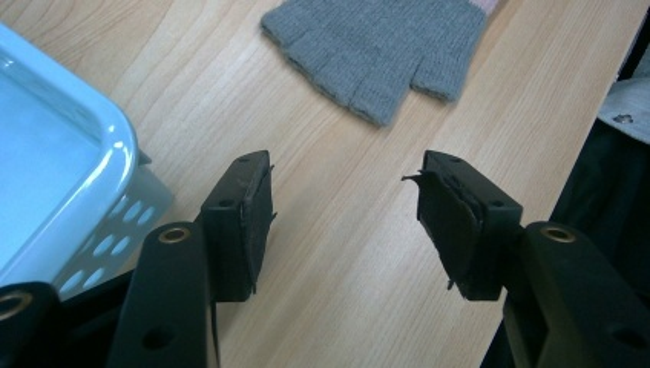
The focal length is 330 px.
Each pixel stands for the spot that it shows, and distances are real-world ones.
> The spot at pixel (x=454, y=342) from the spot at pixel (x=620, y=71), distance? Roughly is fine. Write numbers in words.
Twenty-three centimetres.
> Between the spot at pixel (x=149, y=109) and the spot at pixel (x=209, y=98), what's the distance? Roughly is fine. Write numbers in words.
Three centimetres.
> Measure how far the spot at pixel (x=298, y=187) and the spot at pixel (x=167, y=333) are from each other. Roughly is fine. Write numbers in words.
Twelve centimetres.
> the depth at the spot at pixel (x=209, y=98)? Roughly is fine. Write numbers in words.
Eighteen centimetres.
